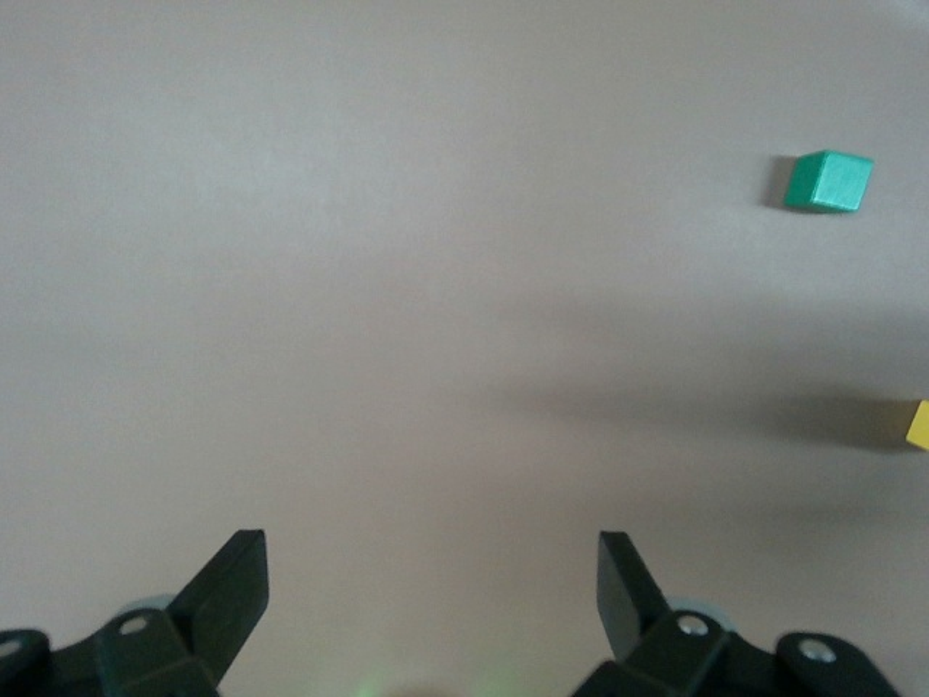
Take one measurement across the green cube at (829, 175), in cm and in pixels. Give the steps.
Physical size: about 5.5 cm
Opposite edges: (823, 211), (834, 151)
Size in pixels = sqrt((834 - 823)^2 + (211 - 151)^2) = 61 px
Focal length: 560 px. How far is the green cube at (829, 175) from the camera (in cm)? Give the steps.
Distance from the camera = focal length * physical size / size in pixels = 560 * 5.5 / 61 = 50.5 cm
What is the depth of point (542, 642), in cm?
69.4
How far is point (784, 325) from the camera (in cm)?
61.1
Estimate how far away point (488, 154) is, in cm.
57.6
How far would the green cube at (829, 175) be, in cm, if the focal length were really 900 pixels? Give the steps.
Distance from the camera = focal length * physical size / size in pixels = 900 * 5.5 / 61 = 81.1 cm
